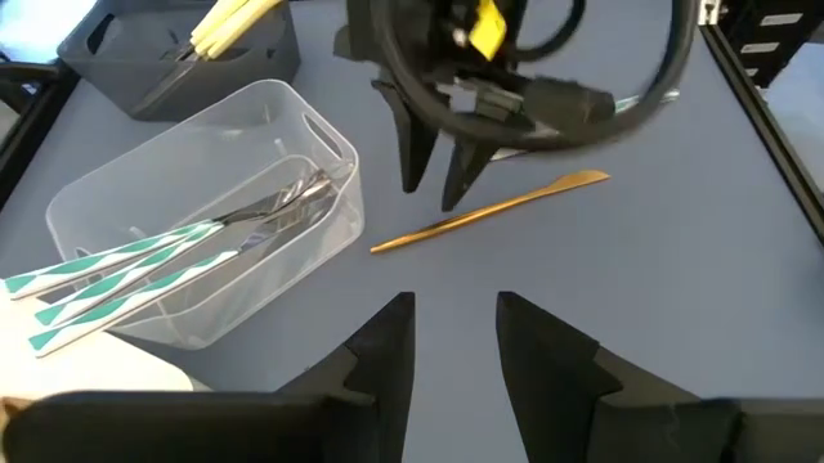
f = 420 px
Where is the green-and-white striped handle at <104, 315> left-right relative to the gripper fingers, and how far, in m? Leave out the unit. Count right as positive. -0.187
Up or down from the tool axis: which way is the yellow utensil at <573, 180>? down
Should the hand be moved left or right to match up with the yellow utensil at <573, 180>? right
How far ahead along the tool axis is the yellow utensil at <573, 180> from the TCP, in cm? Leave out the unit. 26.4
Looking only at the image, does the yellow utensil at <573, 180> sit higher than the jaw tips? yes
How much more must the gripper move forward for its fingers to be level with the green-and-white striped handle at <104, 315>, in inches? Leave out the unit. 4.2
